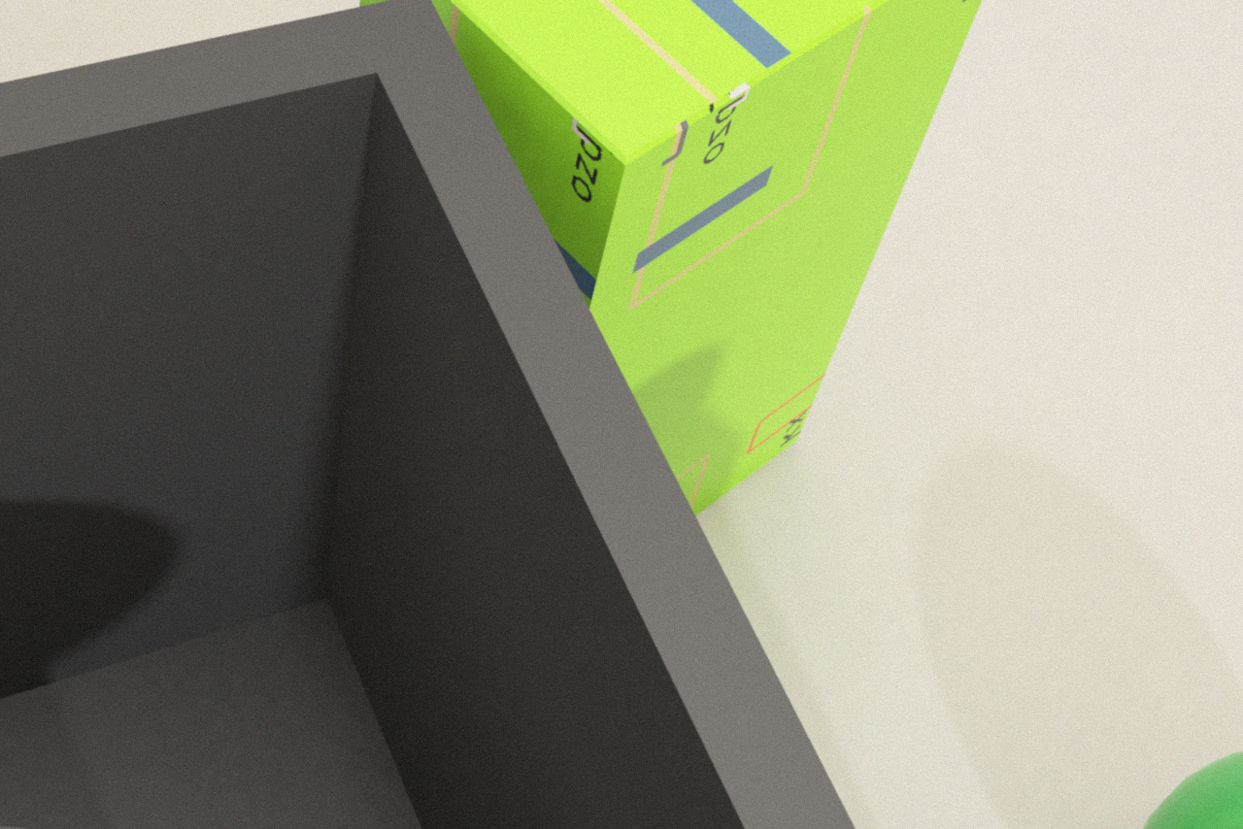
1. From this vantage point, how far off is the point at (820, 749)? In inches, please. Roughly is fine.
Looks like 18 inches.
2. From this vantage point, how far off is the point at (170, 715)? In inches, please. Roughly is fine.
Looks like 17 inches.
3. From this vantage point, how far off is the point at (349, 546)? In inches, please. Roughly is fine.
Looks like 17 inches.
4. From this vantage point, how far off is the point at (772, 646)? In inches, please. Roughly is fine.
Looks like 19 inches.
